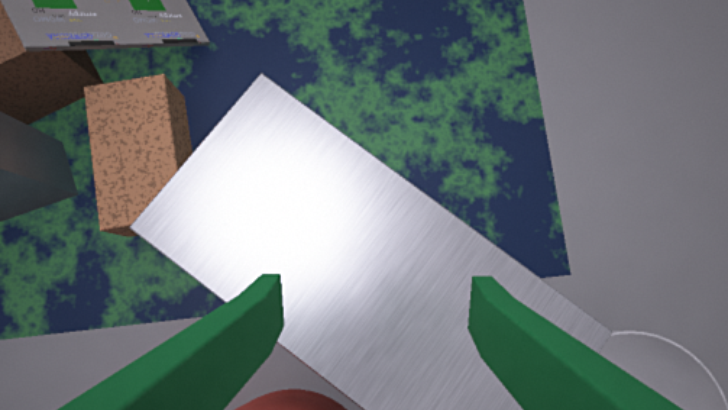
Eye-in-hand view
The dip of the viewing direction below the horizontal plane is 78°.
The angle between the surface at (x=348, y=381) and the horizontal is 0°.
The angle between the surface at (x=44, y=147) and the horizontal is 90°.
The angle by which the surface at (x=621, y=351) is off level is 60°.
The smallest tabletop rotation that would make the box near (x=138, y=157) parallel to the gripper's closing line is 78°.
